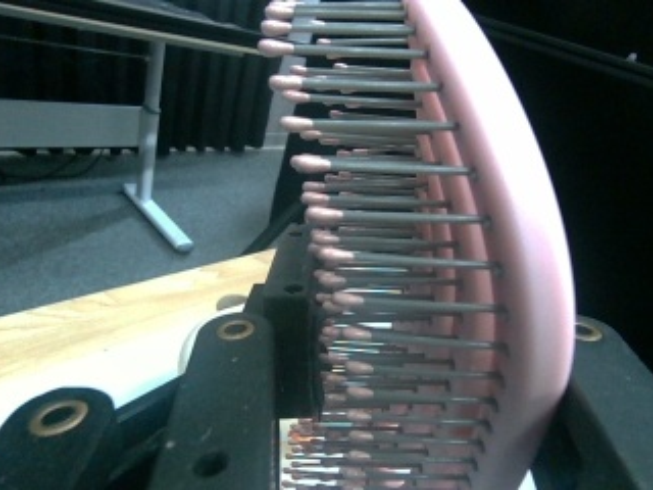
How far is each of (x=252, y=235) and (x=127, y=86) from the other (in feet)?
2.615

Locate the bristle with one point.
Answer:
(388,215)

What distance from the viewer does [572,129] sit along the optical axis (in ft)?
3.387

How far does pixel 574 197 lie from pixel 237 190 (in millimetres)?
1551

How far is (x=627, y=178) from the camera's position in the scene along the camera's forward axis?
98.0cm

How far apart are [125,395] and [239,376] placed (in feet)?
1.062

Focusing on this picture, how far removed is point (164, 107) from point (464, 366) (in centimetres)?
237.1

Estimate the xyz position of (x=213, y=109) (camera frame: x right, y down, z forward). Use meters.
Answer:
(-0.600, -0.719, 2.372)

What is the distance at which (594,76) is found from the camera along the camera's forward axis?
985 millimetres

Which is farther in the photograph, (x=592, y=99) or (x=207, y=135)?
(x=207, y=135)

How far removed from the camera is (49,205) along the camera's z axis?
5.463ft

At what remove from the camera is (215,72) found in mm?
2248

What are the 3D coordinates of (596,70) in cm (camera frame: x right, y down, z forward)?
(61.3, -39.6, 98.0)

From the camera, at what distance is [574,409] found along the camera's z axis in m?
0.059

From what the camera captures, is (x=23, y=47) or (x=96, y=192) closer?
(x=23, y=47)

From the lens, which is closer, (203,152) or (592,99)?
(592,99)

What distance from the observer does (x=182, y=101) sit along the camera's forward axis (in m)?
2.229

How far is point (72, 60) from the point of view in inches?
65.38
